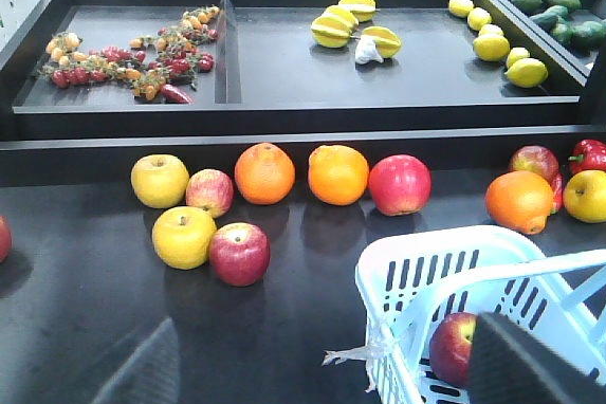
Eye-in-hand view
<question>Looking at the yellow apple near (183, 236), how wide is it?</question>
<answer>7.4 cm</answer>
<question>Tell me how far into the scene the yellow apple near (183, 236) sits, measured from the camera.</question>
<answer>65.8 cm</answer>
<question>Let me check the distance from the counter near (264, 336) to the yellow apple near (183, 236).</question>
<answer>16.4 cm</answer>
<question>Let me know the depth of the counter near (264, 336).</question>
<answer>61.8 cm</answer>
